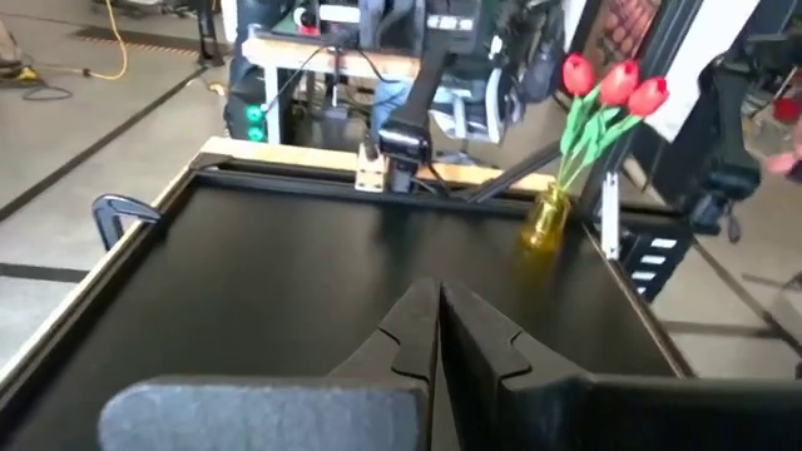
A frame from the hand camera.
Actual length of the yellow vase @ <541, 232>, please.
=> 11.6cm
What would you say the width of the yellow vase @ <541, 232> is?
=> 5.8cm
